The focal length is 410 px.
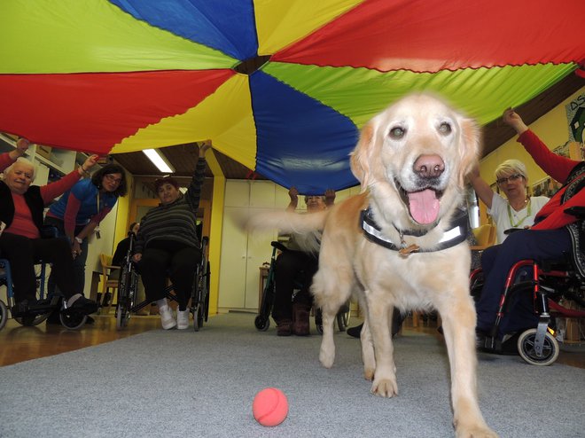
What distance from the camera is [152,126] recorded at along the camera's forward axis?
11.4 ft

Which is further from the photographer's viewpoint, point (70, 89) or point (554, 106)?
point (554, 106)

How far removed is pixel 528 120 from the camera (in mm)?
7168

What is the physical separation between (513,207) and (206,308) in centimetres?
338

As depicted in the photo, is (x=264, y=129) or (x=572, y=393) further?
(x=264, y=129)

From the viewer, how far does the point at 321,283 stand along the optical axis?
2529mm

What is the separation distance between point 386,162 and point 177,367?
1.35 meters

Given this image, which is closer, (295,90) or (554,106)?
(295,90)

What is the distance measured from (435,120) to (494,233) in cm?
433

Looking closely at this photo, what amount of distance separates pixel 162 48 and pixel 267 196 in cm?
820

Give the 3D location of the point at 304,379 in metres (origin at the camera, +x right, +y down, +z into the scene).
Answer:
(0.05, 0.71, 1.82)

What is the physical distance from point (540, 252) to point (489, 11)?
4.62 feet

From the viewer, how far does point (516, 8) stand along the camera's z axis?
2.27m

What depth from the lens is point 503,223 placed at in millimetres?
3533

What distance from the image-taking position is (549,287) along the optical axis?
258cm

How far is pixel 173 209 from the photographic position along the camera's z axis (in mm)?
4238

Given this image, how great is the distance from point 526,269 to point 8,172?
4.27 meters

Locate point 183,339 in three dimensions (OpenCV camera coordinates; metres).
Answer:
(-0.84, 0.93, 3.16)

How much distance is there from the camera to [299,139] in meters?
3.72

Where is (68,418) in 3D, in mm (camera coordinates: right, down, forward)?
(-634, 563, 1160)

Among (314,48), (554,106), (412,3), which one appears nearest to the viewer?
(412,3)

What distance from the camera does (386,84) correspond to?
298 centimetres

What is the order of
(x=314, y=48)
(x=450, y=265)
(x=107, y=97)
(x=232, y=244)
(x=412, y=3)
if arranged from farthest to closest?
(x=232, y=244) → (x=107, y=97) → (x=314, y=48) → (x=412, y=3) → (x=450, y=265)
